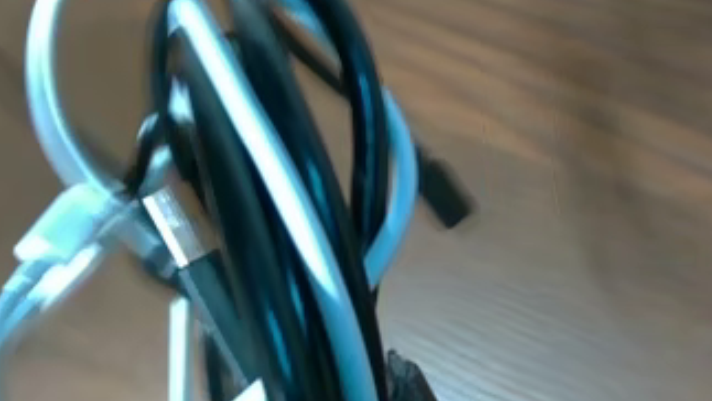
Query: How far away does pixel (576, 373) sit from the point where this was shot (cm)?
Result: 29.3 cm
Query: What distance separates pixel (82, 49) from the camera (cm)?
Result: 43.3 cm
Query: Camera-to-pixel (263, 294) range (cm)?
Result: 7.6 cm
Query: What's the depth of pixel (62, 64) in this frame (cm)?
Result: 43.9 cm
